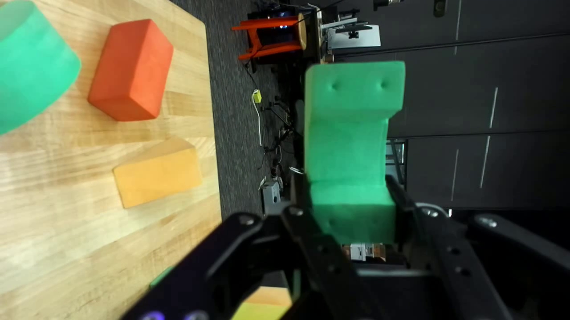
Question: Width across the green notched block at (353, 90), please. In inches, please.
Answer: That'd be about 1.5 in.

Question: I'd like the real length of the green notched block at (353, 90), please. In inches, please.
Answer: Best guess, 3.1 in.

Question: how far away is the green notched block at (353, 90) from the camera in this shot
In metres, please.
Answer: Its depth is about 0.139 m.

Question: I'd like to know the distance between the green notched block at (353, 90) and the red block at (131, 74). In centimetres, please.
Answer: Close to 17.8 cm.

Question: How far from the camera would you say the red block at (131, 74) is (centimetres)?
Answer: I'd estimate 24.1 cm.

